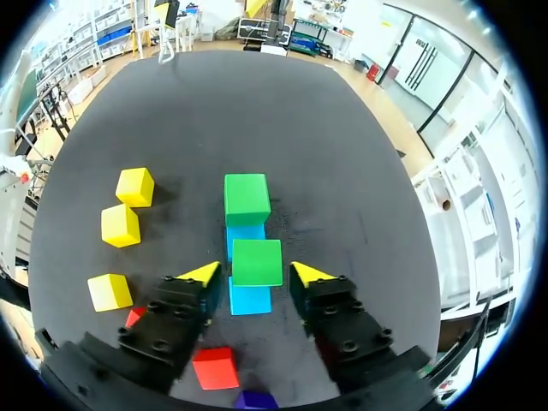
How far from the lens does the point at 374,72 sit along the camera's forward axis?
9.031 ft

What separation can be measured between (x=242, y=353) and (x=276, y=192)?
168 mm

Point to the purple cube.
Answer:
(255,399)

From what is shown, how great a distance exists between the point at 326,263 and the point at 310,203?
68mm

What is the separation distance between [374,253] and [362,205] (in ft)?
0.215

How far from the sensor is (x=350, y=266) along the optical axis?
17.0cm

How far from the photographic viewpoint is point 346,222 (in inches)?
7.66

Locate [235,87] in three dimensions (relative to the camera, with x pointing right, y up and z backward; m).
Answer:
(-0.049, 0.206, -0.285)

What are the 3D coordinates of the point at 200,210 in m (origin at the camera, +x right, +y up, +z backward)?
(-0.061, -0.010, -0.172)

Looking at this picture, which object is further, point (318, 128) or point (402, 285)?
point (318, 128)

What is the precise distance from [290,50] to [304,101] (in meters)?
3.736

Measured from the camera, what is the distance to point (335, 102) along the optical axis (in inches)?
12.87

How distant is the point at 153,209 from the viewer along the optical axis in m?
0.163

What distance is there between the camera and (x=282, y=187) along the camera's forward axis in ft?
0.657

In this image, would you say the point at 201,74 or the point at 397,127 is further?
the point at 397,127

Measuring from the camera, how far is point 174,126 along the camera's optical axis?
8.60 inches

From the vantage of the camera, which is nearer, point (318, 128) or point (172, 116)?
point (172, 116)

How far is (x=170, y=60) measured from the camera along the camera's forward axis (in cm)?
33.1
